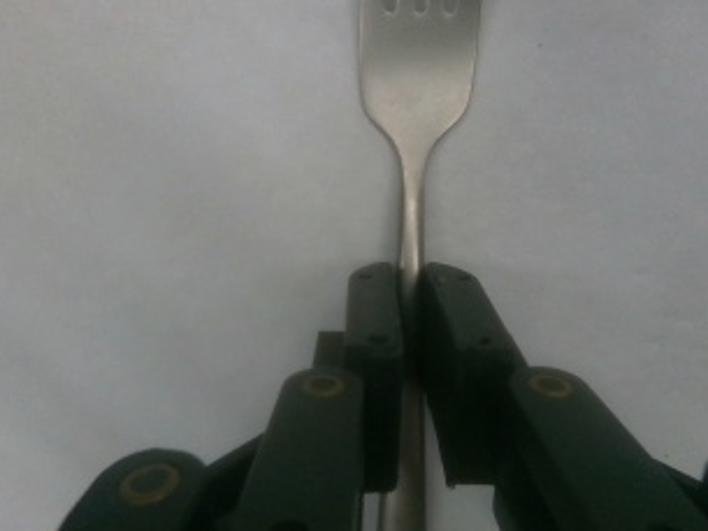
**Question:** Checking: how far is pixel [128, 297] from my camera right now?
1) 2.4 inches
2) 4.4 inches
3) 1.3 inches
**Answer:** 2

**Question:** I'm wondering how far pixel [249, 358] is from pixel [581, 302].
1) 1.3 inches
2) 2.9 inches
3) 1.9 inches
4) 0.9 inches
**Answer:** 2

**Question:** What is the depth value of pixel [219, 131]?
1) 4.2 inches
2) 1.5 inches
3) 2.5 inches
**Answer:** 1

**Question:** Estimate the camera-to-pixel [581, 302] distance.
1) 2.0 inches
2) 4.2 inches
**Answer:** 2

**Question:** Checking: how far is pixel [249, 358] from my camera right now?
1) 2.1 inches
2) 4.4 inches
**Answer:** 2

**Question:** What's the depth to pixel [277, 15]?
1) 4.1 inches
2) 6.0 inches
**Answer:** 1

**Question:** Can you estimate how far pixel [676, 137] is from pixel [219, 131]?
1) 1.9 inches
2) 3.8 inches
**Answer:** 2

